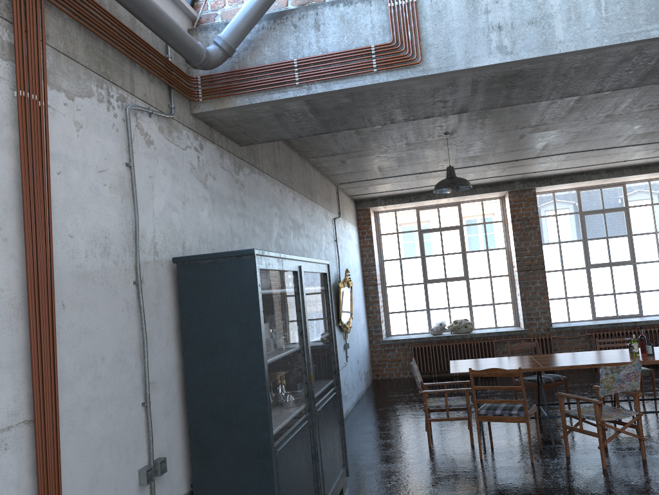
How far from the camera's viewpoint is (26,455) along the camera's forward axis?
2.36 m

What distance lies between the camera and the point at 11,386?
2325mm

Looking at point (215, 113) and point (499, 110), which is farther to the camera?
point (499, 110)

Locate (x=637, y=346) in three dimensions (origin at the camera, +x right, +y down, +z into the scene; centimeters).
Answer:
(364, 117, 674)

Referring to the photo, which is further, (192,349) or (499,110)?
(499,110)

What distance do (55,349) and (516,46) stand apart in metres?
3.38

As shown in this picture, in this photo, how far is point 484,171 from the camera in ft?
34.3

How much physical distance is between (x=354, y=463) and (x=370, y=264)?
6.30 metres

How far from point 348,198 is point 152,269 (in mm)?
8269

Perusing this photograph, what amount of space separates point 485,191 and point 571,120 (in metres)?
4.52

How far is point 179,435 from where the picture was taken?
144 inches

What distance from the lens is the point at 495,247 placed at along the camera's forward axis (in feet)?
41.6

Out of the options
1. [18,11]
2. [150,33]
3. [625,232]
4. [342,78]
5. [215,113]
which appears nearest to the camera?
[18,11]

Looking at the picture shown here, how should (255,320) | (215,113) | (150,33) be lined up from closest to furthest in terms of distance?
1. (255,320)
2. (150,33)
3. (215,113)

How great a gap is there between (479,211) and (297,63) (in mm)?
9330

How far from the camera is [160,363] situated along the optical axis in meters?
3.52

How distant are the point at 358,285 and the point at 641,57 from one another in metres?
8.10

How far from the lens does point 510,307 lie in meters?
12.5

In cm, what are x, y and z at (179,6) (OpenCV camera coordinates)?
(-112, -180, 428)

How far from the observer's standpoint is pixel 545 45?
12.7ft

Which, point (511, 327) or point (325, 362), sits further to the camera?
point (511, 327)

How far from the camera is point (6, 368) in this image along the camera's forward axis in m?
2.31

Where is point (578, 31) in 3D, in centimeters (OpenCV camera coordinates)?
(167, -144, 383)
